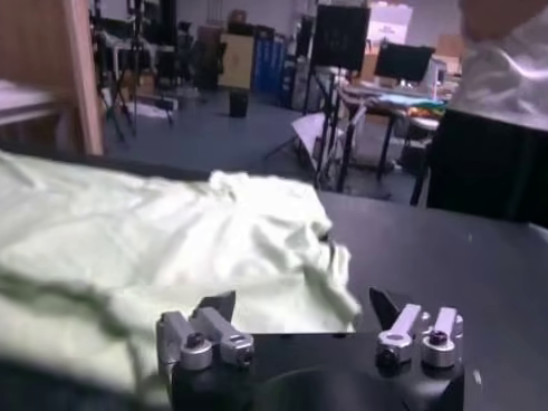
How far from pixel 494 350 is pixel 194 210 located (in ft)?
1.153

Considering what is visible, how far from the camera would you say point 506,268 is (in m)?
0.426

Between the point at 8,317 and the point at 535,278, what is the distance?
0.516 m

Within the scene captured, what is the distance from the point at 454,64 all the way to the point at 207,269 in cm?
723.8

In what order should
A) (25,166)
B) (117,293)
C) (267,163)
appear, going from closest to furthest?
(117,293)
(25,166)
(267,163)

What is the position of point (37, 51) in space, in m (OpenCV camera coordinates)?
(-0.882, -0.571, 1.397)

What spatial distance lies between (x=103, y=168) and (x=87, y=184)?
0.084 meters

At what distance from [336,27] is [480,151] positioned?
5.010 ft

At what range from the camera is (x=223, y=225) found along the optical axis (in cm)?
43.9

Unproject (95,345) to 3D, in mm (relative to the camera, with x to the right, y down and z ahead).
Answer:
(-124, 97, 257)

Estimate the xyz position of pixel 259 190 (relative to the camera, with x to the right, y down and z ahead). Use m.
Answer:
(-0.022, -0.023, 0.560)

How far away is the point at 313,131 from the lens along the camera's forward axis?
3.320 metres

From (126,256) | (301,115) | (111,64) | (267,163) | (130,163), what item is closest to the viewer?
(126,256)

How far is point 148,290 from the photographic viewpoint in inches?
12.06

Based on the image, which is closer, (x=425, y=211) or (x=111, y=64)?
(x=425, y=211)

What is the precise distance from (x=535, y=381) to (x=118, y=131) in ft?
12.562

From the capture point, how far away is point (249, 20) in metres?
7.332

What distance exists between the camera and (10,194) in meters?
0.447

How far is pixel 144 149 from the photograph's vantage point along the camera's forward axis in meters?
3.419

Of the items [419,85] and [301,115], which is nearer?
[419,85]

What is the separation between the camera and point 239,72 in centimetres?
744.3

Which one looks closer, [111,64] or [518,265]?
[518,265]

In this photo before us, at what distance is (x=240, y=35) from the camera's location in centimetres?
727.5
